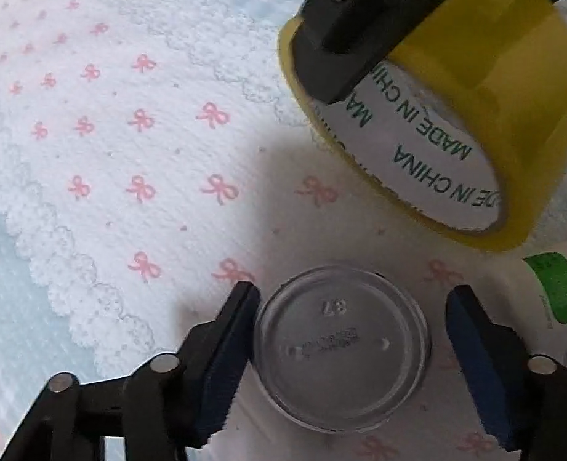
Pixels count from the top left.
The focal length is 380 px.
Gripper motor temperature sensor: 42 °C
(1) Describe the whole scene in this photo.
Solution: Black gripper fingers sit on either side of a round, pale grey object over a white cloth patterned with small reddish bows. A yellow object with a printed white label is at the upper right, and part of a white and green item shows at the right edge. The cloth has a lacy-looking border, with pale blue beyond it.
(2) distance camera the spot at (509, 65)
A rough figure will do. Say it as you would aloud.
Solution: Fifty-eight millimetres.
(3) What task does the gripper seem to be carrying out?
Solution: Grasping a round, pale object
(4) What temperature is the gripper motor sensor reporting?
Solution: 42 °C
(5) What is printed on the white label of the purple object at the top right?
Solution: The object with the white label is yellow, not purple, and its label reads "MADE IN CHINA".
